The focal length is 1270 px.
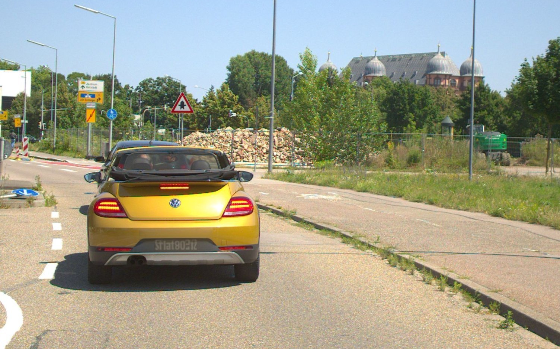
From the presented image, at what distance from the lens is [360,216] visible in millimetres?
24228

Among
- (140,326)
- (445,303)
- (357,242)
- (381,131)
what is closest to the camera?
(140,326)

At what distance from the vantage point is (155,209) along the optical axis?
1233 cm

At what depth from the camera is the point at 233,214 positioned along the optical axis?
13275mm

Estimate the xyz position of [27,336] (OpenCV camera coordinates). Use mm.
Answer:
(-1978, 1263, 9985)

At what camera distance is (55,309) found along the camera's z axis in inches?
456

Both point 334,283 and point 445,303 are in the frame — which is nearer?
point 445,303

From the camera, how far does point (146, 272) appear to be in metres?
12.6

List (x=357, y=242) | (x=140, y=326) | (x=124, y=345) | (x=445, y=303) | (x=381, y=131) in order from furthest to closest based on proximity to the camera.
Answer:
(x=381, y=131) > (x=357, y=242) > (x=445, y=303) > (x=140, y=326) > (x=124, y=345)

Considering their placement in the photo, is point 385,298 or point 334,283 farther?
point 334,283

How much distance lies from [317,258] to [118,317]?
18.0 feet

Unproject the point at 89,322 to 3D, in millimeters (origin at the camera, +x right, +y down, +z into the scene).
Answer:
(-1615, 1253, 10848)

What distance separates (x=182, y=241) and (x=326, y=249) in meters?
6.02

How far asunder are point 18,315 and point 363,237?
8895 millimetres

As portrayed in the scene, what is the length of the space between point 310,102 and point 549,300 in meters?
57.5

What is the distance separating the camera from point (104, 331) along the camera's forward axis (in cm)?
1046

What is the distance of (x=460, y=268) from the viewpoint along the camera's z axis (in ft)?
48.8

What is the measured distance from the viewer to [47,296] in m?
12.5

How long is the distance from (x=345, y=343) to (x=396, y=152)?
61518 millimetres

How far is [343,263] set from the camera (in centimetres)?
1587

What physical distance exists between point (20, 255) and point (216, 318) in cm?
601

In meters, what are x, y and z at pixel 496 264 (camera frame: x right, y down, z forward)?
(2.57, 1.07, 15.19)

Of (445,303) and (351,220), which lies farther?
(351,220)
